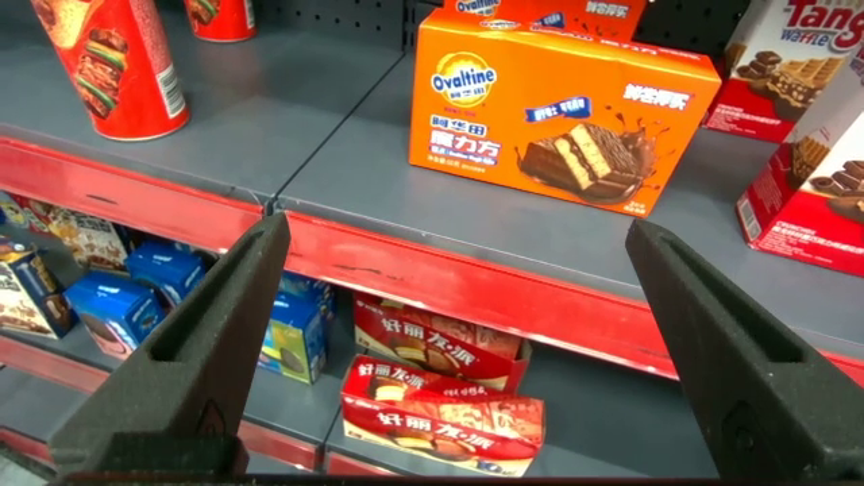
- real length of the orange box: 0.177 m
- required jaw opening for the orange box: 0.108 m
- distance camera to the orange box: 0.284 m
